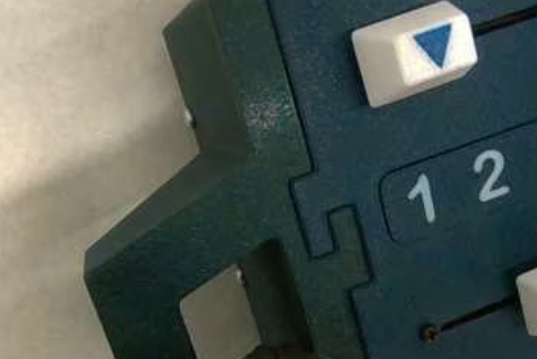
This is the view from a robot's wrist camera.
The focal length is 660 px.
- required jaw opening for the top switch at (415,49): 1.9 centimeters
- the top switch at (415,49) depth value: 11.1 centimeters
